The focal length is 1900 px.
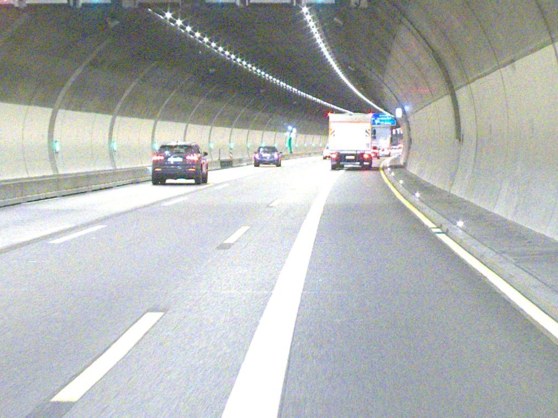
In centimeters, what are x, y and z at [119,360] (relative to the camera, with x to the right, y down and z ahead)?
(-109, 104, 1314)

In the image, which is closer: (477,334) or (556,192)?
(477,334)

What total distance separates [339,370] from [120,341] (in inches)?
88.9

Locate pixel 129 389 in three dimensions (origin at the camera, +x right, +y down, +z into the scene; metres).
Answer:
(-0.91, 1.09, 11.63)

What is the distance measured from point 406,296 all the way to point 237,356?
18.8ft

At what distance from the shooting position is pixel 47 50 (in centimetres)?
7290

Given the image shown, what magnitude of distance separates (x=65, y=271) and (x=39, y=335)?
24.2 feet

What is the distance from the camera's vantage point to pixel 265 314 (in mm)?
16909

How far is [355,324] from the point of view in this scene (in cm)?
1613

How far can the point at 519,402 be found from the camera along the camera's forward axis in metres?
11.2

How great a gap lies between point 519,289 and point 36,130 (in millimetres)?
59823

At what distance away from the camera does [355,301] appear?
18.4m

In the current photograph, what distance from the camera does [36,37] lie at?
6880 cm

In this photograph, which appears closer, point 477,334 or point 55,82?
point 477,334

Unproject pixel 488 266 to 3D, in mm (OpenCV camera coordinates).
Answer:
(2638, 718, 23953)

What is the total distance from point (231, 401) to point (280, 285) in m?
9.27

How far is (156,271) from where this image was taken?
73.4 feet

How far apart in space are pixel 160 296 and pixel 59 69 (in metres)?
60.4

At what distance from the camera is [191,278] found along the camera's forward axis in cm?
2122

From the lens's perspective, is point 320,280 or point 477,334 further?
point 320,280

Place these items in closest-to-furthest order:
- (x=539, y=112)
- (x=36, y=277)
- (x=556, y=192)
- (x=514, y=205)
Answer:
(x=36, y=277) < (x=556, y=192) < (x=539, y=112) < (x=514, y=205)

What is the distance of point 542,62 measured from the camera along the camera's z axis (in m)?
33.8

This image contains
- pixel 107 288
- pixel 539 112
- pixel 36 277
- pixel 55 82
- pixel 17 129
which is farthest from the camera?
pixel 55 82
